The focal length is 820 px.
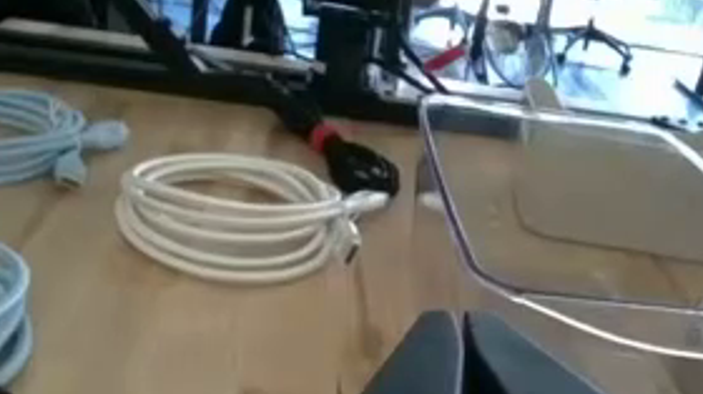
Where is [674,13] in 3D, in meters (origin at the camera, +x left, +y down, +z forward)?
(-1.639, -0.929, 4.107)

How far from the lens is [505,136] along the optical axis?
0.76 metres

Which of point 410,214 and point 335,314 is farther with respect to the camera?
point 410,214

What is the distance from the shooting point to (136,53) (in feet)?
2.50

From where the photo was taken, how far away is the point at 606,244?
56.3 cm

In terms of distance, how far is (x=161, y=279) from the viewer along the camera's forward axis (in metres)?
0.44

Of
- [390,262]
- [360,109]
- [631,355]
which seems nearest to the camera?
[631,355]

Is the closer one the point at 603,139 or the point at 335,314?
the point at 335,314

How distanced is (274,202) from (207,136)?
5.03 inches

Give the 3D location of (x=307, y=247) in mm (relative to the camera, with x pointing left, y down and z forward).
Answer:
(24, 28, 468)

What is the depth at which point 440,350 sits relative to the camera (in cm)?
9.1

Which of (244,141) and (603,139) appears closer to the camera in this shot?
(603,139)

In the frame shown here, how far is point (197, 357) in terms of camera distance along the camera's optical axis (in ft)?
1.27

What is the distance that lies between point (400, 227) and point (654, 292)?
0.17 metres

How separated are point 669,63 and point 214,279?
4142 mm

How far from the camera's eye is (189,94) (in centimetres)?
73.7

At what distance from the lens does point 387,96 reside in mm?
748

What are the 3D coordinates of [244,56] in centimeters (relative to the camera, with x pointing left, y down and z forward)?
(10.3, -13.8, 82.1)

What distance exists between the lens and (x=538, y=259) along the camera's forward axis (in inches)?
20.95

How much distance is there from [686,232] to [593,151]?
9.0 cm

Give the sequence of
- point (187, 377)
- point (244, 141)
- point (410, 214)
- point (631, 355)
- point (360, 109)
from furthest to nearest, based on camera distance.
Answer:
point (360, 109) → point (244, 141) → point (410, 214) → point (631, 355) → point (187, 377)

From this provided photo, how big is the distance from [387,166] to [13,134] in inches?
10.61

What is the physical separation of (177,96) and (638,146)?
399 millimetres
